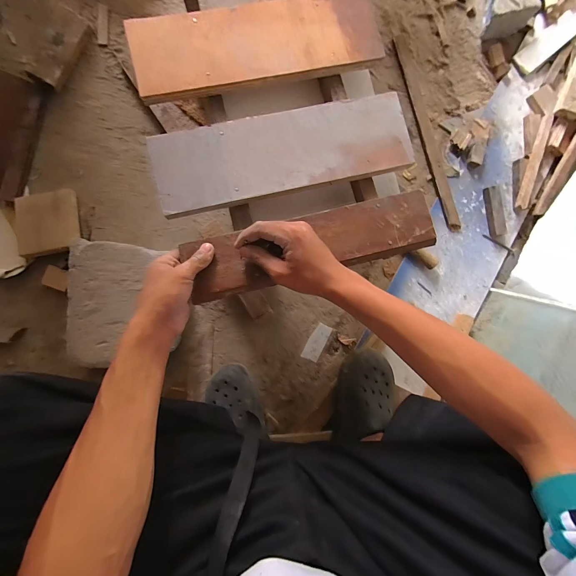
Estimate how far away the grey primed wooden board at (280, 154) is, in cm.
38.6
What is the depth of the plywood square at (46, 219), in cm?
58.5
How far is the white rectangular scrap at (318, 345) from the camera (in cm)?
65.0
